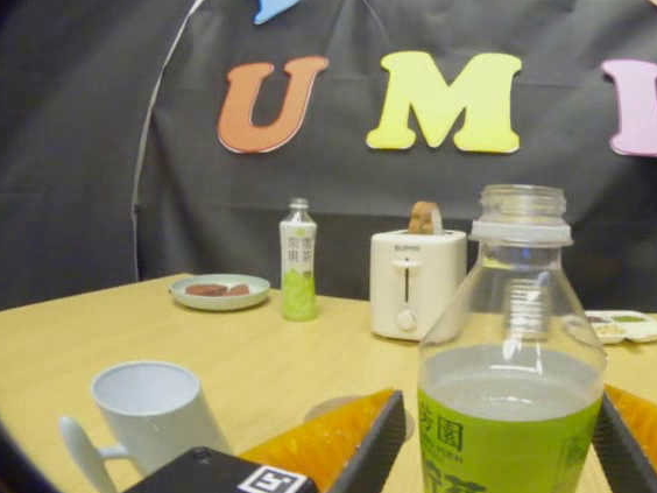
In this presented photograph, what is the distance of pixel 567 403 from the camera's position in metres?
0.084

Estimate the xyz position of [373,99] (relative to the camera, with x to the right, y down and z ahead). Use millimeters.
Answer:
(83, -412, 871)

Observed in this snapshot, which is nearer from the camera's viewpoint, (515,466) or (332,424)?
(515,466)

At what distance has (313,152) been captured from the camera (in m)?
0.921

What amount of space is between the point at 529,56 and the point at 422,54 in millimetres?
274

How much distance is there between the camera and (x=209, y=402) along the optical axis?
326 mm

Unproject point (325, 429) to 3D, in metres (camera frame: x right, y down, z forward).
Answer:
(-0.008, 0.073, 0.121)

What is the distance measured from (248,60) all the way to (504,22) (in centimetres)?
76.5

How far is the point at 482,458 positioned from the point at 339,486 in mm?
45

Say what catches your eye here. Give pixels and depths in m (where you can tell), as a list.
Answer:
- toaster (415,280): 0.496 m
- white cup (148,411)
- small dish (628,325): 0.426 m
- plate (220,291)
- small bottle (297,261): 0.635 m

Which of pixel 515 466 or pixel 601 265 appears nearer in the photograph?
pixel 515 466

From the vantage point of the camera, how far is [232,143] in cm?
102.4

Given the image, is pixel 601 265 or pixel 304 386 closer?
pixel 304 386

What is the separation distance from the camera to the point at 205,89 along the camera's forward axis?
1.087m

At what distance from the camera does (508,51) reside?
0.738 meters

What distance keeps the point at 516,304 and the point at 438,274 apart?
40.1 cm

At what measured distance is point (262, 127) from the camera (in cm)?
98.8

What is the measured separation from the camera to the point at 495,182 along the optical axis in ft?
2.450
